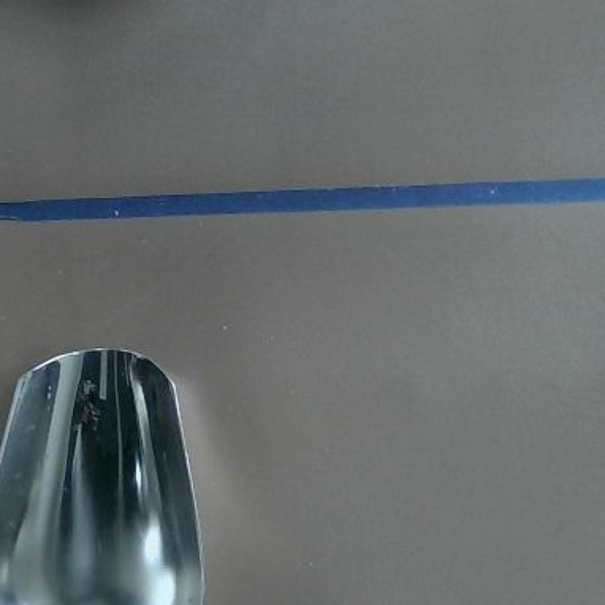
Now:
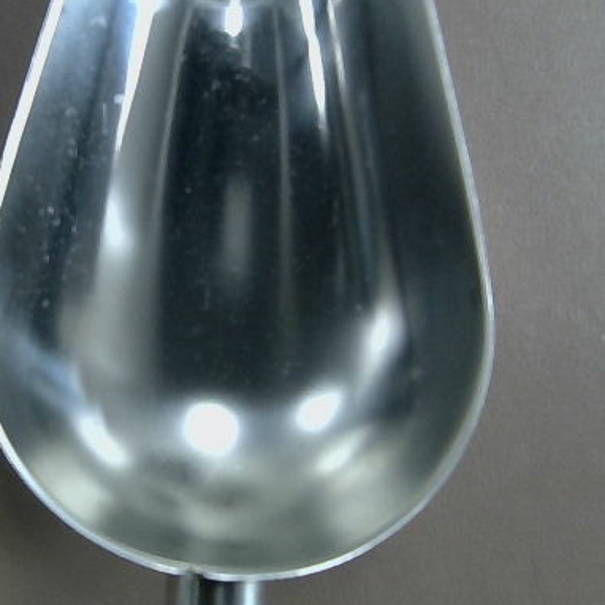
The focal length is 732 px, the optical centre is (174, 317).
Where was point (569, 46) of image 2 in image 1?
[283, 409]
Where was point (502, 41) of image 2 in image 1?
[246, 408]
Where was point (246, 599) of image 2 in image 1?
out of view
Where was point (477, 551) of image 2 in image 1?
out of view
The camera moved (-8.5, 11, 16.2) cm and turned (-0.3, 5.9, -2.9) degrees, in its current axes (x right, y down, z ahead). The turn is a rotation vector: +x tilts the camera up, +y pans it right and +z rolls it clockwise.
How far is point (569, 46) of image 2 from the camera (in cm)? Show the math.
Match in image 1: (283, 409)
Lens distortion: small
Corrected for the turn = (283, 409) rotated by (0.3, -5.9, 2.9) degrees = (202, 408)
Disparity in x = 202 − 569 = -367 px
Pixels from centre = 202 − 174 = 28 px
Depth = (focal length × move right − pixels from centre × move ahead) / disparity = (732 × (-8.5) − 28 × 16.2) / (-367) = (-6222 − 453.6) / (-367) = -6675.6 / (-367) = 18.2 cm
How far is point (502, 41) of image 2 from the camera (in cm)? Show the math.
Match in image 1: (246, 408)
Lens distortion: small
Corrected for the turn = (246, 408) rotated by (0.3, -5.9, 2.9) degrees = (166, 405)
Disparity in y = 405 − 41 = 364 px
Pixels from centre = 405 − 317 = 88 px
Depth = (focal length × move down − pixels from centre × move ahead) / disparity = (732 × 11 − 88 × 16.2) / 364 = (8052 − 1425.6) / 364 = 6626.4 / 364 = 18.2 cm
